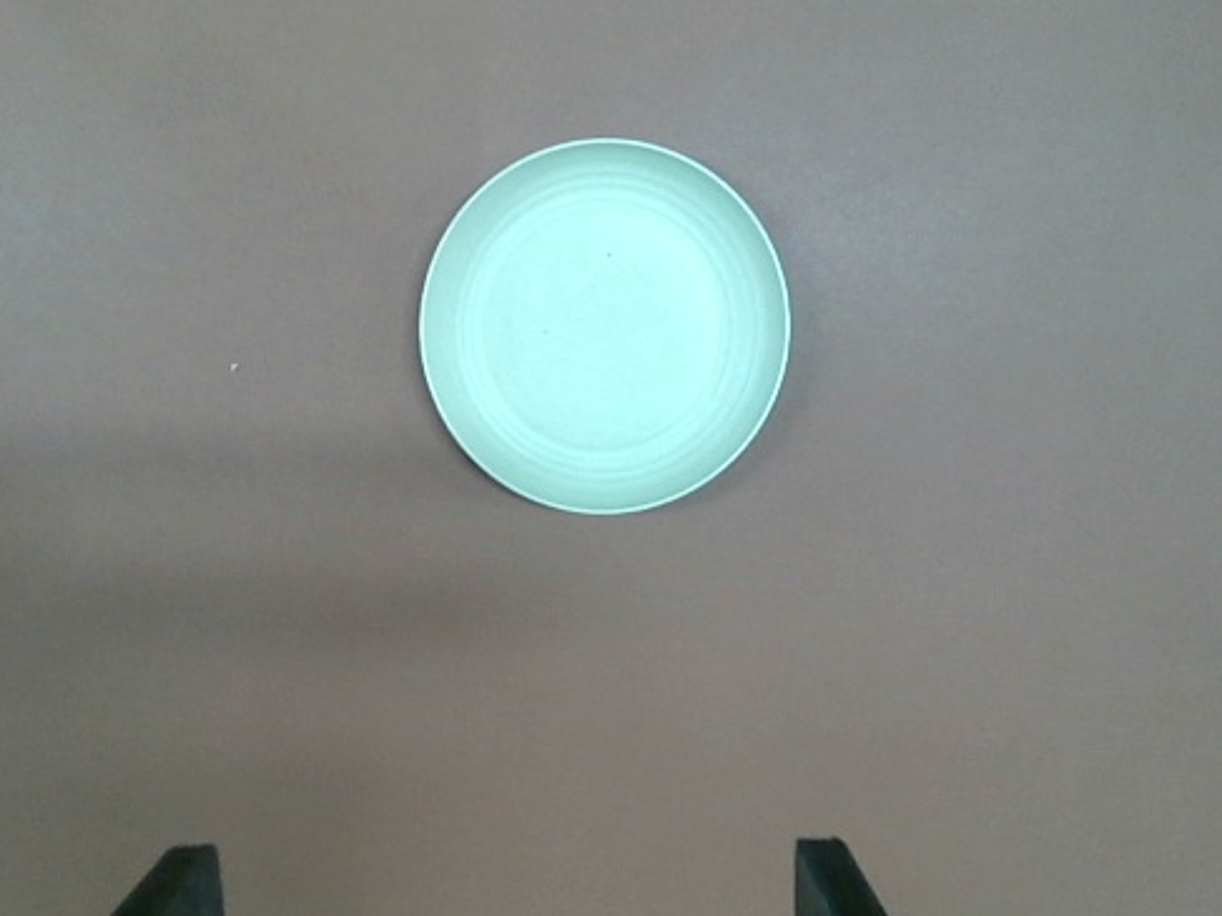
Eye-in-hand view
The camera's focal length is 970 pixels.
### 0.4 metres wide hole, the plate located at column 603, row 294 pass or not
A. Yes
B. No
A

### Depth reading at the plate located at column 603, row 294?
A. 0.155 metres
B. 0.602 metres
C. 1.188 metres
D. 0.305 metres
B

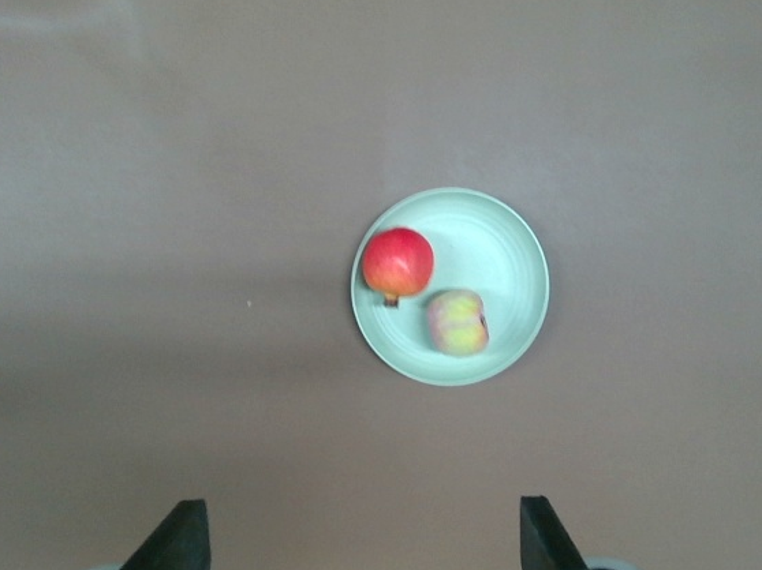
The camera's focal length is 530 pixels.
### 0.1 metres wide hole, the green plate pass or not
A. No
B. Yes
A

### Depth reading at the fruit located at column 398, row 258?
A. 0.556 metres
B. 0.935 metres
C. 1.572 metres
A

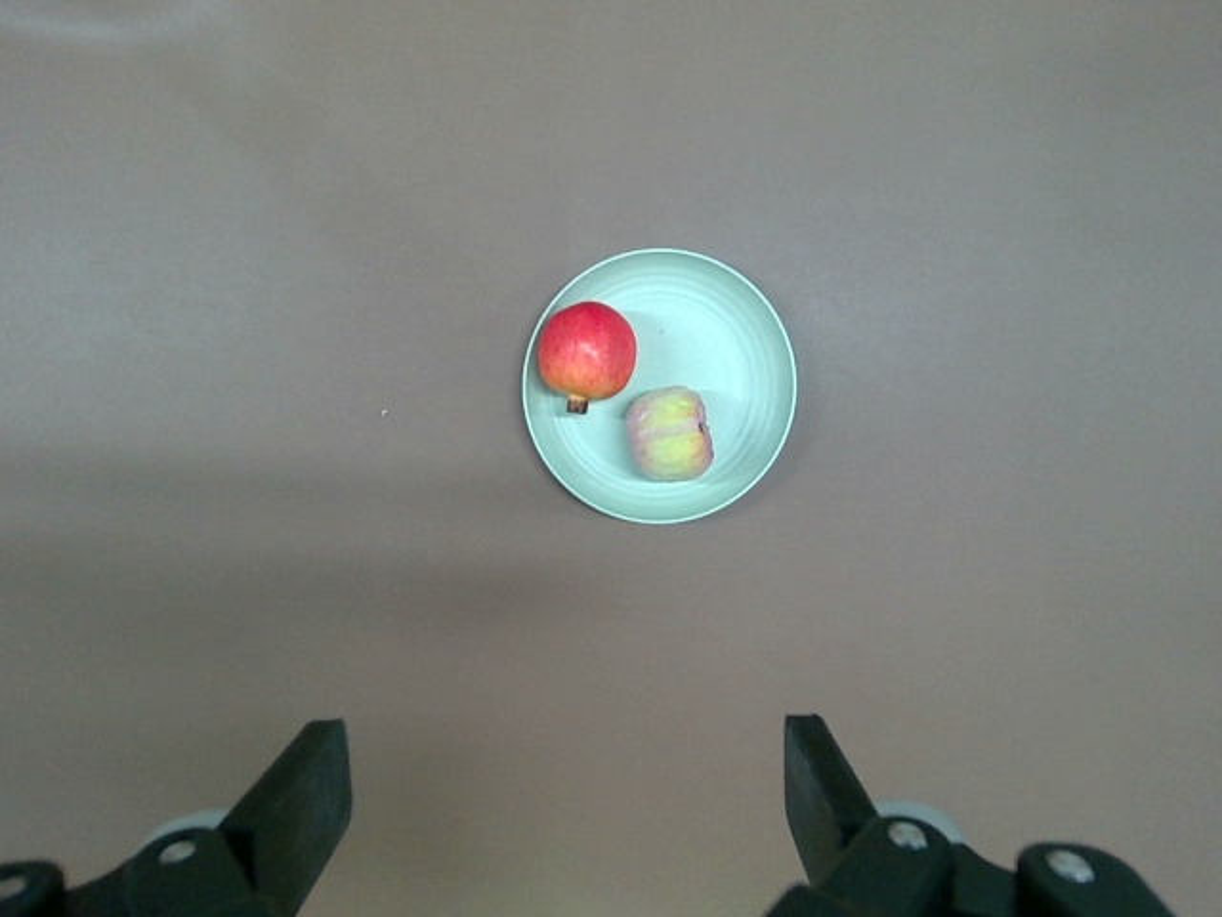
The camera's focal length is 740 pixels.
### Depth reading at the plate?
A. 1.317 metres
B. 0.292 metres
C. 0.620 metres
C

